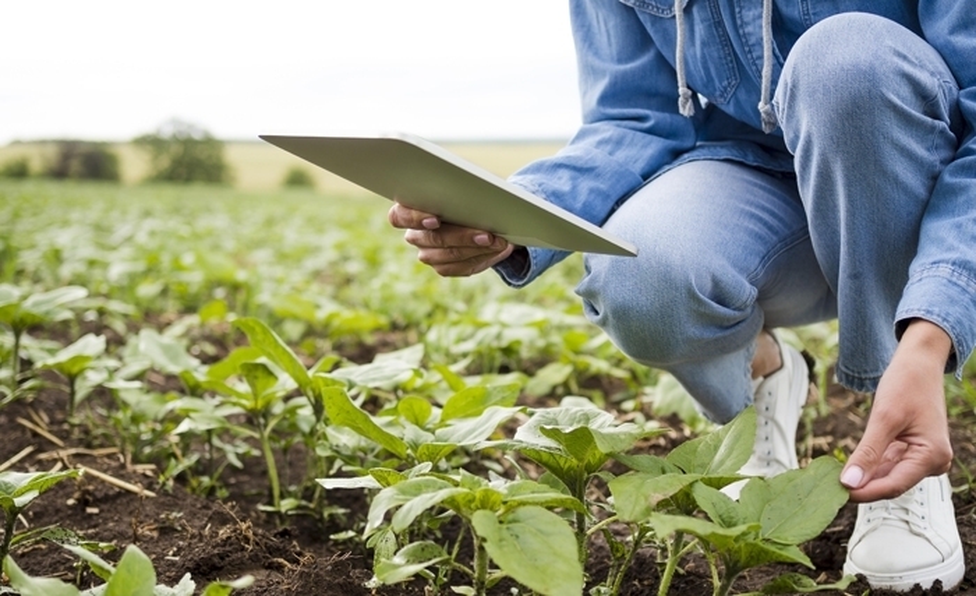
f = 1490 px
Input: Figure out whether the tablet or the white sneaker at (x=777, y=419) is nearer the camera.
Output: The tablet.
Input: Give me the longest visible dimension of the tablet.
Output: Roughly 247 millimetres.
